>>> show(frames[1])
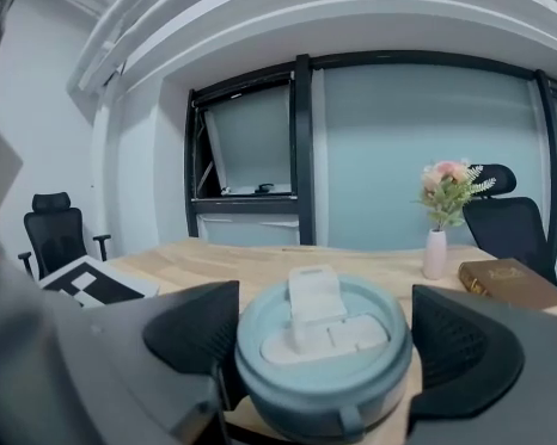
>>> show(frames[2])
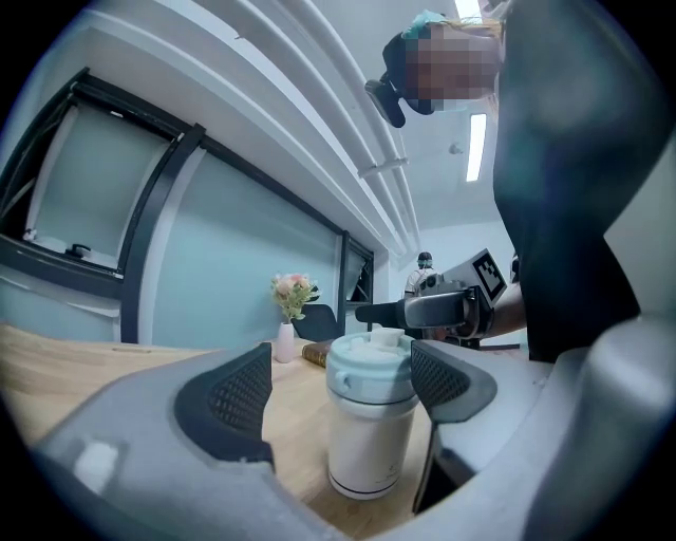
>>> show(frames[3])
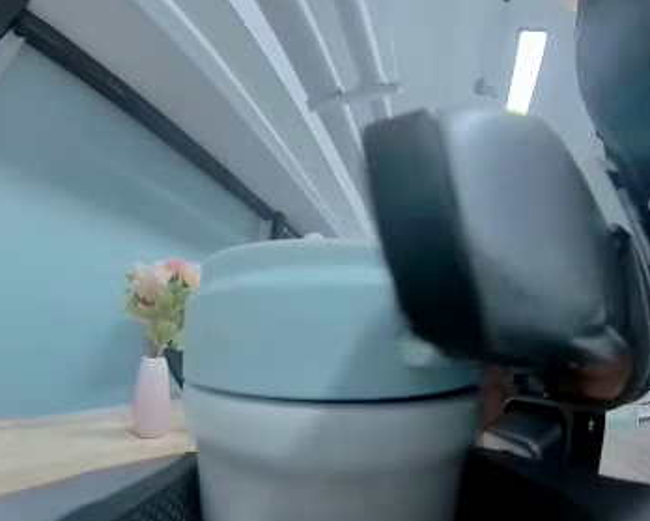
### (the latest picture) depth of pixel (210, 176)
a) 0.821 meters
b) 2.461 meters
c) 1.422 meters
c

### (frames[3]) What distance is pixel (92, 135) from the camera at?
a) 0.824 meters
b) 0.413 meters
a

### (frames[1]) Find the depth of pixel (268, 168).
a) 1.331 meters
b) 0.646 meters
a

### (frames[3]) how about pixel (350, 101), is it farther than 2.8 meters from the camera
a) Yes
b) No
b

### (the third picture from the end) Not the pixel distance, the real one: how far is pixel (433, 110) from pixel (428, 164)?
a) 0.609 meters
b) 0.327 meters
b

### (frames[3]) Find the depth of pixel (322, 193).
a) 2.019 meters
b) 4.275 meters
a

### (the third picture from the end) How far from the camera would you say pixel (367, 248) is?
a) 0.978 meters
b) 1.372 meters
a

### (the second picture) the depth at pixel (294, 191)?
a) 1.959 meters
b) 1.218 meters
b

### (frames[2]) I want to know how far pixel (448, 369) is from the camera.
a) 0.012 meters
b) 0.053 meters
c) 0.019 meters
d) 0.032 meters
b

